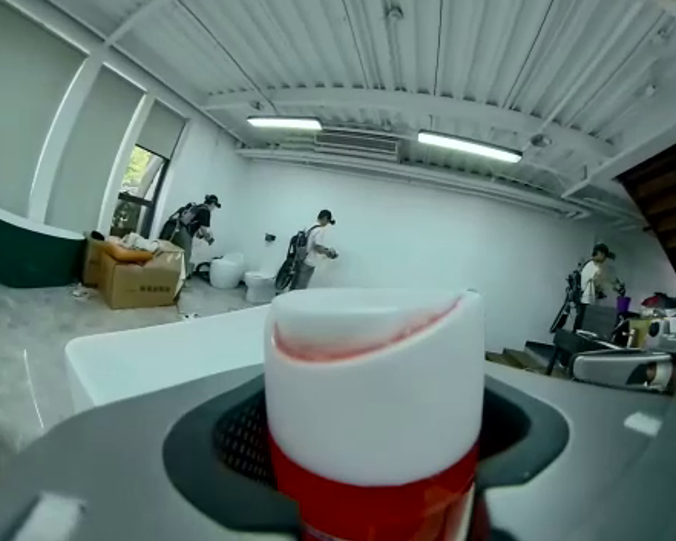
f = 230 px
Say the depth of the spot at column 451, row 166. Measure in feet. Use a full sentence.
The photo places the spot at column 451, row 166 at a depth of 10.4 feet.

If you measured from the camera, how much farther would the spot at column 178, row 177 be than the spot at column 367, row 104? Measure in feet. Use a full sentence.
The spot at column 178, row 177 sits deeper in the scene than the spot at column 367, row 104, by 3.6 feet.

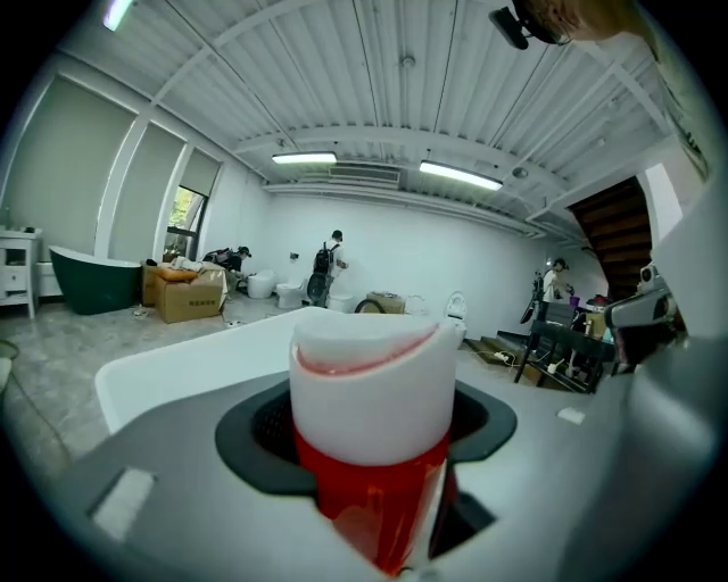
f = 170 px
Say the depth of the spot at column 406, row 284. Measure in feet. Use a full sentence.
The photo places the spot at column 406, row 284 at a depth of 10.8 feet.

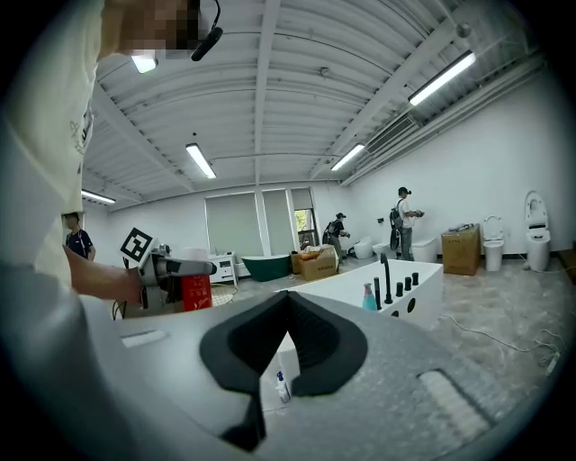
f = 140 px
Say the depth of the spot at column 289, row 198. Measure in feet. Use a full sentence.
The photo places the spot at column 289, row 198 at a depth of 13.7 feet.

